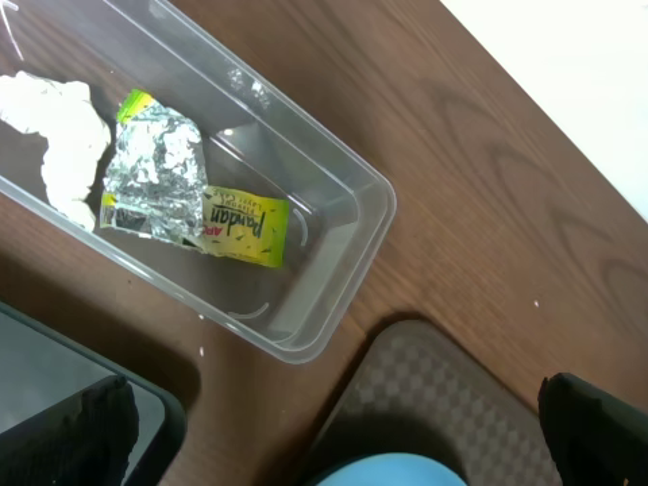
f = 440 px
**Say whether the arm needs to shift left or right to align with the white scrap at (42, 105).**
left

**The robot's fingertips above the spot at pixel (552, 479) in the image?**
yes

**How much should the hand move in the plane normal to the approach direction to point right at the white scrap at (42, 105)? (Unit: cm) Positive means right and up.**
[-18.3, 3.0]

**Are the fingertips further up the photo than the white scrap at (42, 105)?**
no

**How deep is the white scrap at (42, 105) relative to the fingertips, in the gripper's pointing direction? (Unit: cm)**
21.1

